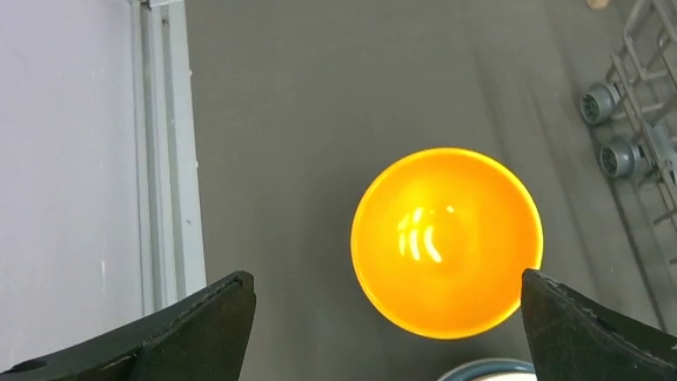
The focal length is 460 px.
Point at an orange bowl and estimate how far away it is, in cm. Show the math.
Pixel: (448, 233)
Edge pixels: (402, 326), (488, 158)
Size in the image = √((488 - 402)² + (326 - 158)²) = 189 px
True size ≈ 11.1 cm
Depth = focal length × true size / size in the image = 460 × 11.1 / 189 = 27.0 cm
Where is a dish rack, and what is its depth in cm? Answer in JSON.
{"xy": [670, 69], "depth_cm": 37.3}
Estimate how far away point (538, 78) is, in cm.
39.5
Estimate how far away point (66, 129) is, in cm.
37.9
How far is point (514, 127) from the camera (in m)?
0.39
